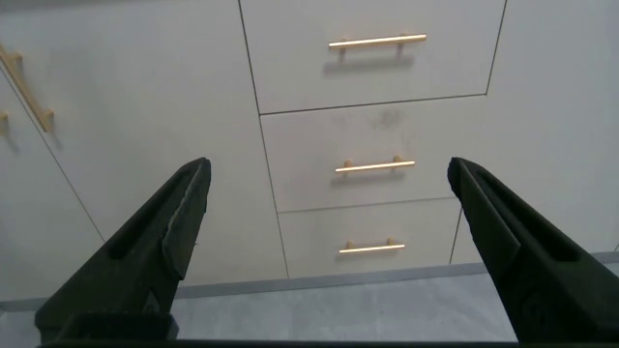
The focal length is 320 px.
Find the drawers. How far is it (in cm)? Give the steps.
Position in the image: (373, 144)
Opposite edges: (271, 164), (479, 146)
Size in pixels = √((479 − 271)² + (164 − 146)²) = 209 px
Physical size ≈ 41.6 cm
Distance from the camera = focal length × physical size ÷ size in pixels = 320 × 41.6 ÷ 209 = 63.7 cm
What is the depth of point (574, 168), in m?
0.668
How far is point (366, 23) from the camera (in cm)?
49.6
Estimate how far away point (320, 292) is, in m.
0.849
